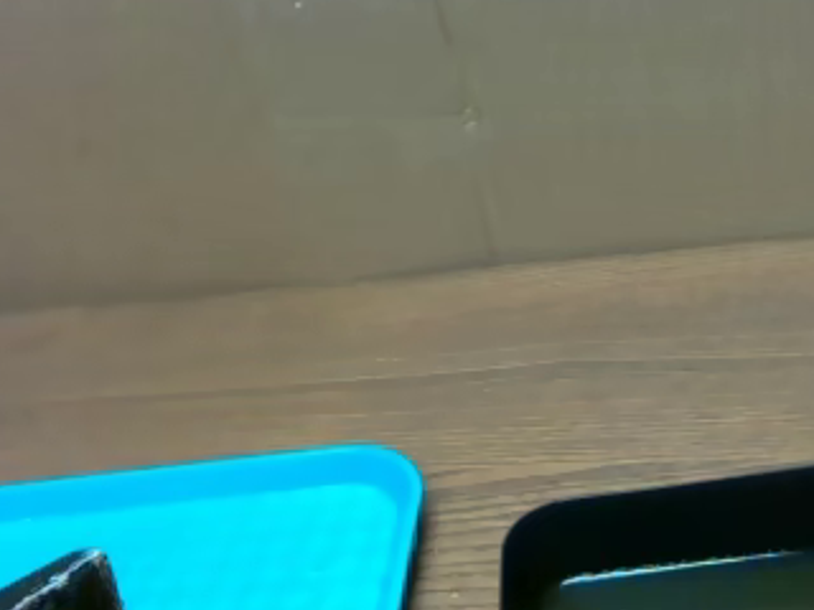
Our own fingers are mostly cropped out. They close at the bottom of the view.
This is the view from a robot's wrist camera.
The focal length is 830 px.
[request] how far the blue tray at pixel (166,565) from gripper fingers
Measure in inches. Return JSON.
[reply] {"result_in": 14.0}
